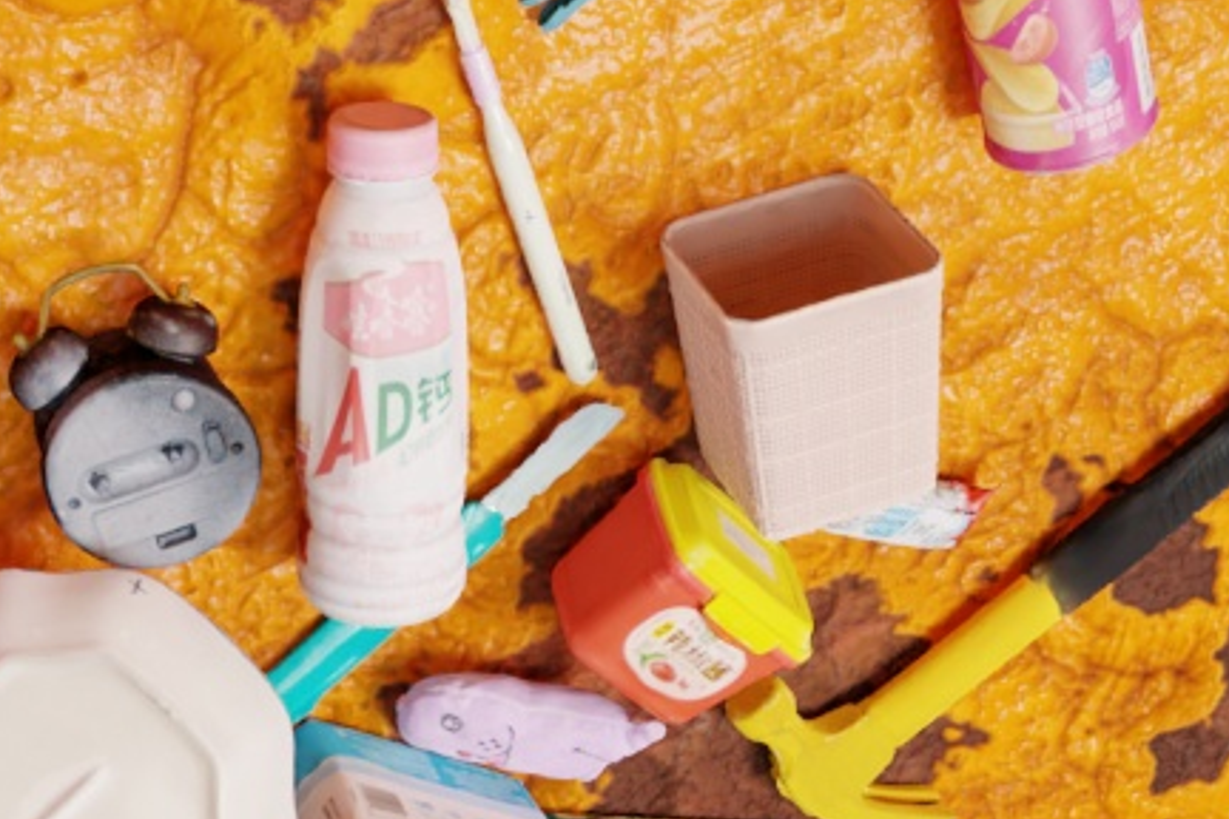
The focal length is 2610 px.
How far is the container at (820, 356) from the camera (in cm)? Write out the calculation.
Edge pixels: (801, 181), (801, 535)
Real size ≈ 14.1 cm
Size in the image = 535 − 181 = 354 px
Depth = focal length × real size ÷ size in the image = 2610 × 14.1 ÷ 354 = 104.0 cm
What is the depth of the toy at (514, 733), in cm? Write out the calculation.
Edge pixels: (400, 694), (652, 743)
Real size ≈ 11.0 cm
Size in the image = √((652 − 400)² + (743 − 694)²) = 257 px
Depth = focal length × real size ÷ size in the image = 2610 × 11.0 ÷ 257 = 111.7 cm
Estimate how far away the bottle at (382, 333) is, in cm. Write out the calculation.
Edge pixels: (382, 102), (382, 628)
Real size ≈ 20.1 cm
Size in the image = 628 − 102 = 526 px
Depth = focal length × real size ÷ size in the image = 2610 × 20.1 ÷ 526 = 99.7 cm
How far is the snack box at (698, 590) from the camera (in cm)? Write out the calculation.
Edge pixels: (618, 499), (793, 667)
Real size ≈ 10.2 cm
Size in the image = √((793 − 618)² + (667 − 499)²) = 243 px
Depth = focal length × real size ÷ size in the image = 2610 × 10.2 ÷ 243 = 109.6 cm
